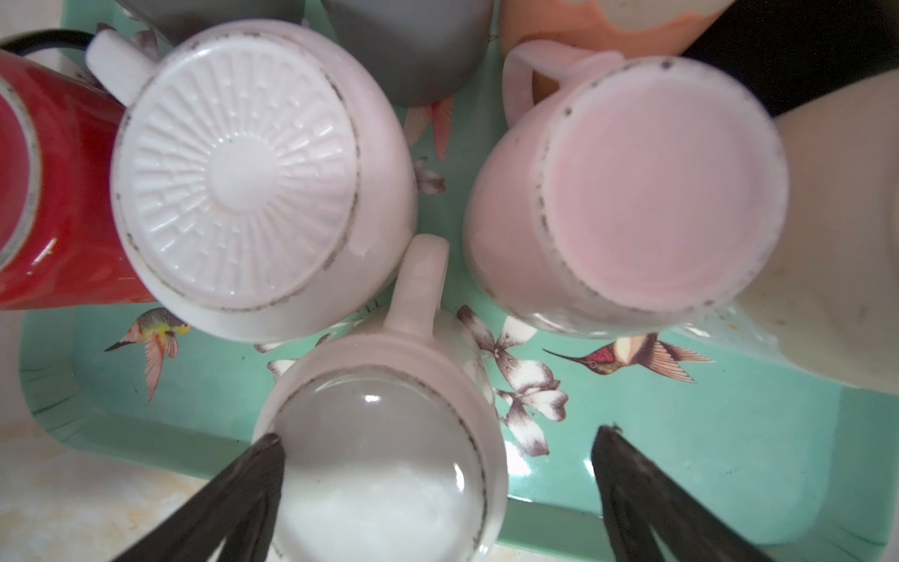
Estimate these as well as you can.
To push the mug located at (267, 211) toward the gripper, which side of it should your hand go on, left or right, as seen from the camera?
left
Reading the camera's view from left to right, is the gripper reached before the mug?
no
